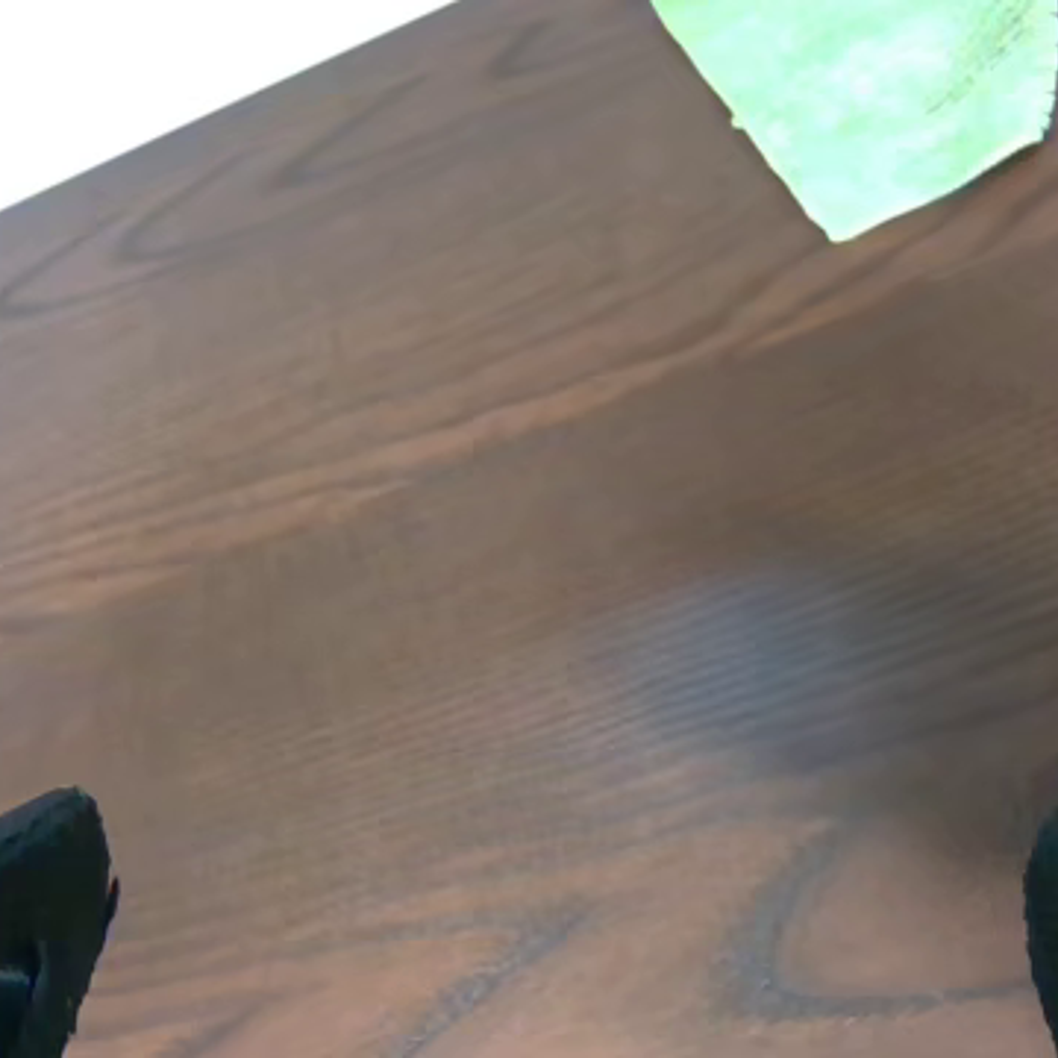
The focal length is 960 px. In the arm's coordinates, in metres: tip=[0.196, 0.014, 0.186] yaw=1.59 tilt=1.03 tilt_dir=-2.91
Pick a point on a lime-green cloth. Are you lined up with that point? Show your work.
Lime-green cloth: at (891, 92)
Spot straight below the gripper: (802, 1035)
Offset right in the image ≈ 0.084 m
Offset up in the image ≈ 0.357 m
Image right, in the arm's axes = (cos(yaw), sin(yaw)) = (cos(1.59), sin(1.59)) = (-0.019, 1.000)
Image up, in the arm's axes = (-sin(yaw), cos(yaw)) = (-1.000, -0.019)
Move = offset right × image right + offset up × image up = 0.084 × (-0.019, 1.000) + 0.357 × (-1.000, -0.019) = (-0.359, 0.077) m
New position = tip + move = (0.196, 0.014) + (-0.359, 0.077) = (-0.163, 0.091) m
Distance to move = √((-0.359)² + 0.077²) = 0.367 m
Lined up (within 0.02 m)? 0.367 ≥ 0.02, so no
